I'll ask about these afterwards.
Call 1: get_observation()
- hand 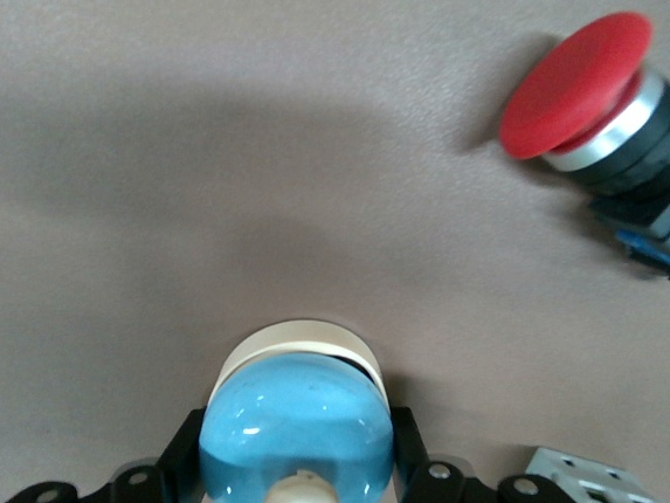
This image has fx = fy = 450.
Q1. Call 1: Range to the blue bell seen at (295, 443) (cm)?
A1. 11.5 centimeters

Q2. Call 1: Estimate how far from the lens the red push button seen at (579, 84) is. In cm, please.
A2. 9.9 centimeters

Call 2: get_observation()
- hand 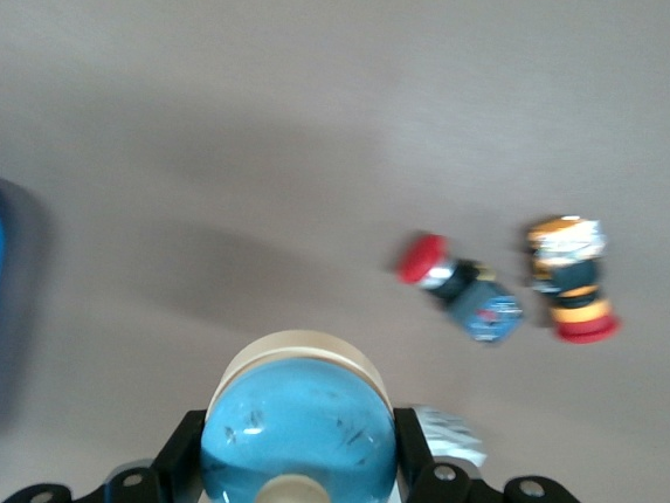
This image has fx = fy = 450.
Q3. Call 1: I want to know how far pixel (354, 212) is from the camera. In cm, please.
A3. 13.6 centimeters

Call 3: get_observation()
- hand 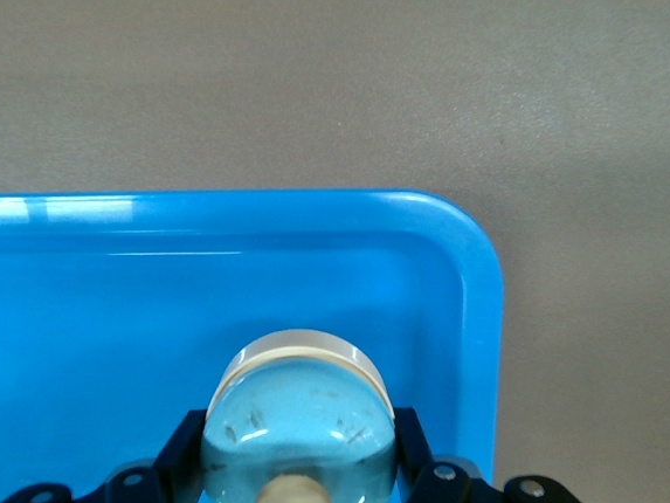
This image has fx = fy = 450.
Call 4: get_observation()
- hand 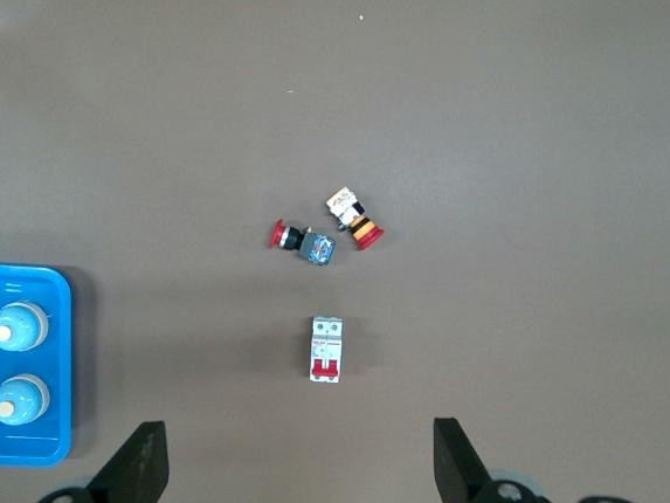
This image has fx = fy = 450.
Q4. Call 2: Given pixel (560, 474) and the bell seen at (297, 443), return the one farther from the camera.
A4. pixel (560, 474)

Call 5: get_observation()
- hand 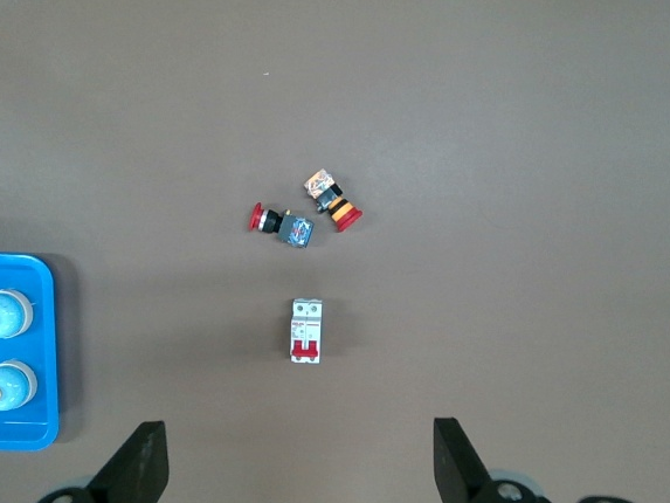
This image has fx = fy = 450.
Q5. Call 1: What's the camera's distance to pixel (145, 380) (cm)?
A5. 15.0 centimeters

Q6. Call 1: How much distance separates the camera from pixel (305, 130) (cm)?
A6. 13.0 centimeters

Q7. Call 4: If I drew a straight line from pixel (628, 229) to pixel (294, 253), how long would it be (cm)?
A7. 43.9 centimeters

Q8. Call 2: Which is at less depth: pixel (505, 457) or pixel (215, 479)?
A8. pixel (215, 479)

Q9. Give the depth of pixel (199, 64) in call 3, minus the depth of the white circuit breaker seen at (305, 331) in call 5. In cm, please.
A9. -36.7 centimeters

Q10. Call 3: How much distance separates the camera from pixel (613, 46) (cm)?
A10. 17.5 centimeters

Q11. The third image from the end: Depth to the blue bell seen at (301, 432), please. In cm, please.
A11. 11.5 centimeters

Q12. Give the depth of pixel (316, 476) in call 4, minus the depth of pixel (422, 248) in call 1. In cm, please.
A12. 47.1 centimeters

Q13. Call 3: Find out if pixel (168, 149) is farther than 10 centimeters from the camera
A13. yes

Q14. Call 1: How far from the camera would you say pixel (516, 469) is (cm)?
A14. 16.1 centimeters

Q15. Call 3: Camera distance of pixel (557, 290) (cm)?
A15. 18.8 centimeters

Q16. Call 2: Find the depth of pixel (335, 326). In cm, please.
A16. 32.4 centimeters

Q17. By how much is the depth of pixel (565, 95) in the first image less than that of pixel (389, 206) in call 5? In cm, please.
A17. 49.1 centimeters

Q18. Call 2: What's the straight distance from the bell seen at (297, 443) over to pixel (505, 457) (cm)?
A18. 29.4 centimeters

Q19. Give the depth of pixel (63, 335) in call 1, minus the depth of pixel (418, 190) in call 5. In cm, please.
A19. -44.6 centimeters

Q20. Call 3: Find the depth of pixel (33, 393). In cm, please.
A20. 18.7 centimeters

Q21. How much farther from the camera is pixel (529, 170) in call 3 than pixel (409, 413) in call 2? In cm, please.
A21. 3.2 centimeters

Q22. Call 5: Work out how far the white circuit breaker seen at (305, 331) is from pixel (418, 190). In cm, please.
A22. 23.2 centimeters

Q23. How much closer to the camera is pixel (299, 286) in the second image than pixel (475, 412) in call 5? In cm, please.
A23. 30.1 centimeters

